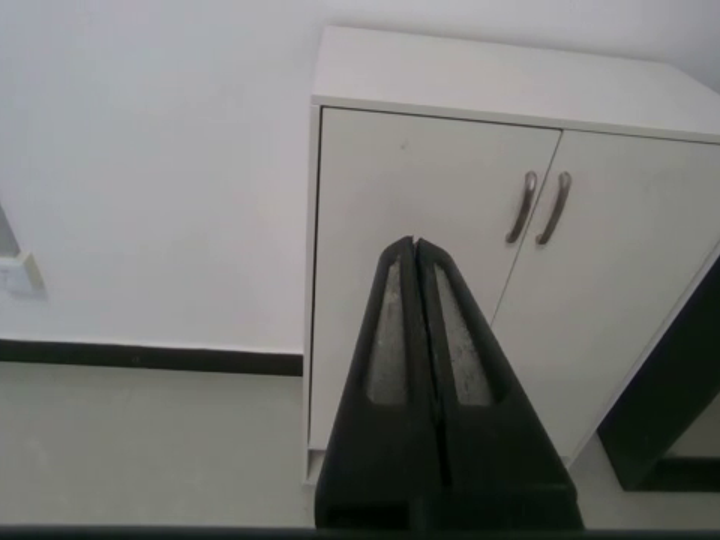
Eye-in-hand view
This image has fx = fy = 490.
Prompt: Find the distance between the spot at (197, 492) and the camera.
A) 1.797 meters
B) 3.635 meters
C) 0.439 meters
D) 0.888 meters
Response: D)

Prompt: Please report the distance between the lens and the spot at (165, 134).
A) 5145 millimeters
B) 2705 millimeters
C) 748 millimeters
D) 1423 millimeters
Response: C)

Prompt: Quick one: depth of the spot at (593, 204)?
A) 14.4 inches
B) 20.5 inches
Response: B)

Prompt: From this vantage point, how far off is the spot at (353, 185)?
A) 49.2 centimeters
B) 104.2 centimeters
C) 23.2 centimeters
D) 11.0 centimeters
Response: A)

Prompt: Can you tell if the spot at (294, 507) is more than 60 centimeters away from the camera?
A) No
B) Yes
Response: B)

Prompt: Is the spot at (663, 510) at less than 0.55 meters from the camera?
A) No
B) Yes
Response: A)

